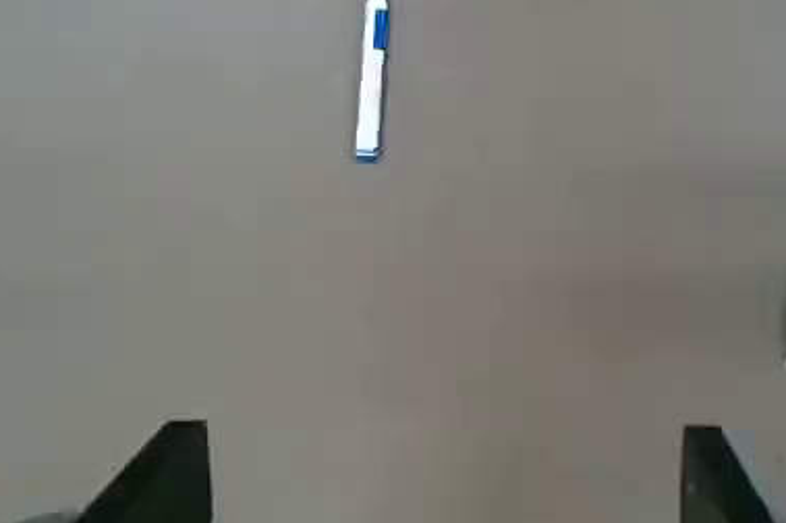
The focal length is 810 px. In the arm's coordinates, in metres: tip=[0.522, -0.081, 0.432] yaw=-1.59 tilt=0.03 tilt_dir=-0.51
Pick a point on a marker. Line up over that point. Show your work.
Marker: at (376, 7)
Spot straight below the gripper: (484, 184)
Gap right in the image ~ -0.074 m
Gap up in the image ~ 0.126 m
Image right, in the arm's axes = (cos(yaw), sin(yaw)) = (cos(-1.59), sin(-1.59)) = (-0.019, -1.000)
Image up, in the arm's axes = (-sin(yaw), cos(yaw)) = (1.000, -0.019)
Move = gap right * image right + gap up * image up = -0.074 * (-0.019, -1.000) + 0.126 * (1.000, -0.019) = (0.127, 0.072) m
Target = tip + move = (0.522, -0.081) + (0.127, 0.072) = (0.649, -0.009) m
Distance to move = sqrt(0.127**2 + 0.072**2) = 0.146 m
Lined up before the move (within 0.02 m)? 0.146 >= 0.02, so no
